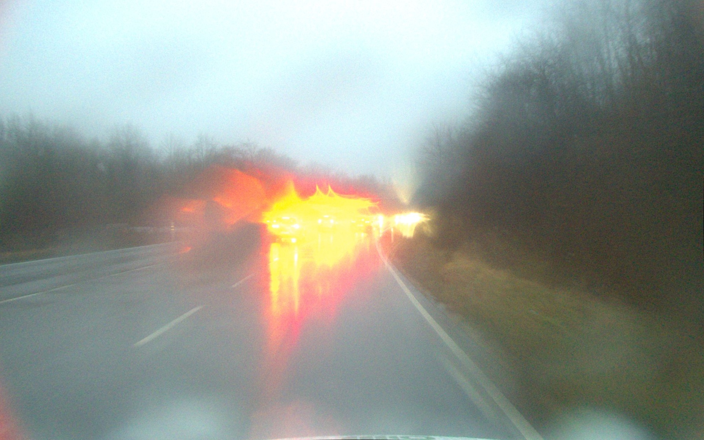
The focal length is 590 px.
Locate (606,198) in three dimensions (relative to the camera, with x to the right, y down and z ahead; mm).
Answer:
(6993, -475, 16647)

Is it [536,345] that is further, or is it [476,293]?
[476,293]

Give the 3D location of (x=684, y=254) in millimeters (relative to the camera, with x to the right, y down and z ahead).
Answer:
(6467, 717, 11725)

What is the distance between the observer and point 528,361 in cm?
707

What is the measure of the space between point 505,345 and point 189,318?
4.85m

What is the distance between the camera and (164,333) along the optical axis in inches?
315

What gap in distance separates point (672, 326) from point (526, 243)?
12007 mm

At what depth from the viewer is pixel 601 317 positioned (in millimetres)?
10503

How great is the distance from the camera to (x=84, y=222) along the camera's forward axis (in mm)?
36912

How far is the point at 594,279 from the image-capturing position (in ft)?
51.9

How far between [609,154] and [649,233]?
369cm

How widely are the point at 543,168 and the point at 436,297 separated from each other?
1109 cm

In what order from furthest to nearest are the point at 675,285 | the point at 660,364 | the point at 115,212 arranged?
the point at 115,212 → the point at 675,285 → the point at 660,364

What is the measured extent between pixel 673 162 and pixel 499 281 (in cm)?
504

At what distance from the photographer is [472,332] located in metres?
8.89

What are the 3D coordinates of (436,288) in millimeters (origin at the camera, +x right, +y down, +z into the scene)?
(1883, 1625, 14059)

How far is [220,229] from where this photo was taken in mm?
52575

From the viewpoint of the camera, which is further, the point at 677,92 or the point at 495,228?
the point at 495,228

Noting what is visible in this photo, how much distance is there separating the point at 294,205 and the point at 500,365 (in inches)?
2707

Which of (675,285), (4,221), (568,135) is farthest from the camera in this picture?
(4,221)

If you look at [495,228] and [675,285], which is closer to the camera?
[675,285]

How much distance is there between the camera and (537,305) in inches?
446

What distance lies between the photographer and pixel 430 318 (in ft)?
31.7
